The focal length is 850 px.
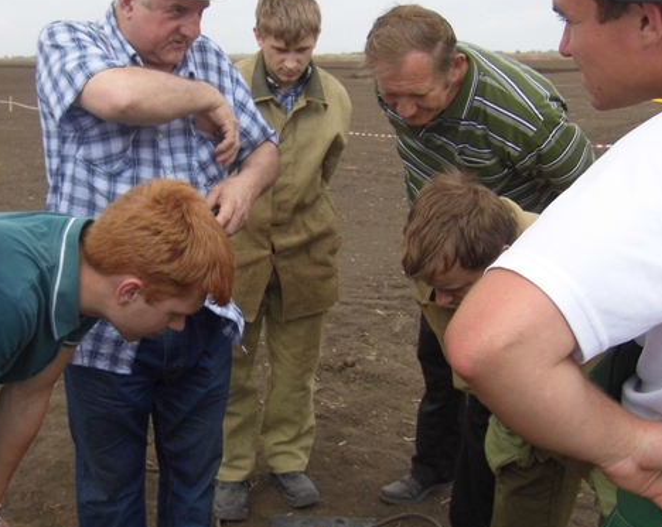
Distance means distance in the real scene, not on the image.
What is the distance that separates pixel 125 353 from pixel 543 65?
30.4 m

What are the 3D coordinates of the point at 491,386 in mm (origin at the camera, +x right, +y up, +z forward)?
(225, -173, 1207)

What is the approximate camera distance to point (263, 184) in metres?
2.96

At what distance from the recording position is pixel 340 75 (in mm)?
29156

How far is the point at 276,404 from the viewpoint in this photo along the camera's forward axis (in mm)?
3990

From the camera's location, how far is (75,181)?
8.48 feet

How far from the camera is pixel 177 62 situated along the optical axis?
2.81 m

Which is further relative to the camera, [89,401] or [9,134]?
[9,134]

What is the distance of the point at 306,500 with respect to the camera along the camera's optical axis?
3856mm

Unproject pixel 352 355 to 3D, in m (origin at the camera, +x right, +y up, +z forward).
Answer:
(0.14, -0.59, 5.44)

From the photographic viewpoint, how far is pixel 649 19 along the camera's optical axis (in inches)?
51.8

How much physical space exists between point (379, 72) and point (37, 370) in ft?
5.99

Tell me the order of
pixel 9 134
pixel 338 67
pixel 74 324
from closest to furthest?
pixel 74 324 → pixel 9 134 → pixel 338 67

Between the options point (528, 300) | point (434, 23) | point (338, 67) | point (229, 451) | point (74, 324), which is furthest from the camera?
point (338, 67)

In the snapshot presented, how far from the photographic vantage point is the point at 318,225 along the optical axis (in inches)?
153

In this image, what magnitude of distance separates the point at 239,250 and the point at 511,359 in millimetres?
2606

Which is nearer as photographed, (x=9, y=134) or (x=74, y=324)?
(x=74, y=324)

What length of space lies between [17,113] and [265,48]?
16455 mm

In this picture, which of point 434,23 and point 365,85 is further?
point 365,85

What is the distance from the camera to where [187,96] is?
260cm

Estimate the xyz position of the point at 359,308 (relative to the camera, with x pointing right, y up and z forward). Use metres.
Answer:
(0.21, -0.33, 6.28)

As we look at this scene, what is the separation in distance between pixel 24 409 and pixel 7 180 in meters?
9.07

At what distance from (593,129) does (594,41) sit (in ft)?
46.8
